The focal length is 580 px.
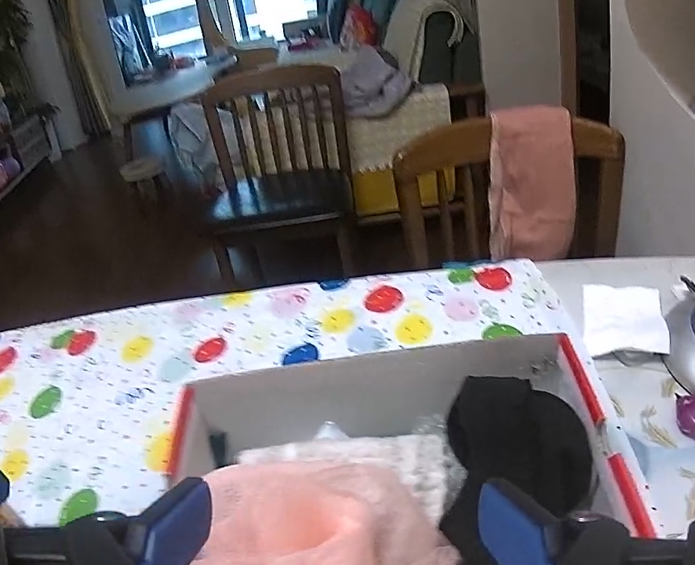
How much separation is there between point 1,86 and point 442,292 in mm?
4301

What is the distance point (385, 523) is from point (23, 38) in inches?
189.17

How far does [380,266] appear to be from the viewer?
6.592ft

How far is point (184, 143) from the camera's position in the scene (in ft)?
8.411

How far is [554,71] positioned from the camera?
192.2 cm

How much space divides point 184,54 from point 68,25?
1046 millimetres

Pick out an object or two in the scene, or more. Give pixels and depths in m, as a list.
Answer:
- pouf [314,555]: 0.230 m

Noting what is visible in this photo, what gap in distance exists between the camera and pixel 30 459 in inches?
19.91

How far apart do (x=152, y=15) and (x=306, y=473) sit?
504.2 centimetres

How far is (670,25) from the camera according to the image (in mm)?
288

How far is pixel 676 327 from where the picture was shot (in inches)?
19.33

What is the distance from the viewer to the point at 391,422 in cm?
42.7

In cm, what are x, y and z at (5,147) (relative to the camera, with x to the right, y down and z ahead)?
(-236.6, -101.2, 352.4)

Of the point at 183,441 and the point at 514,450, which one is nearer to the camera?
the point at 514,450

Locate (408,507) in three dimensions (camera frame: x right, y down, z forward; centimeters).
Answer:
(3.0, 11.0, 27.3)

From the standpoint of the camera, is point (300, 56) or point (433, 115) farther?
point (300, 56)

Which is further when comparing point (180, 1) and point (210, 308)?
point (180, 1)

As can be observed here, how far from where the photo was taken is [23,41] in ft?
12.535
